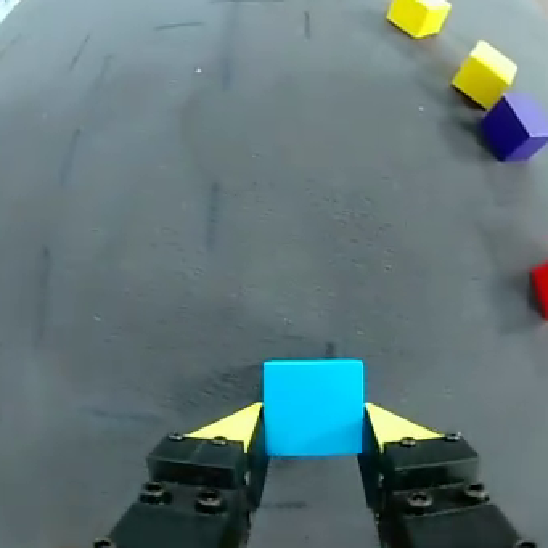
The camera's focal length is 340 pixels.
Width of the light blue cube please. I need it in meters. Number only.
0.030
How much distance separates the camera from the light blue cube (meters)? Number only.
0.097
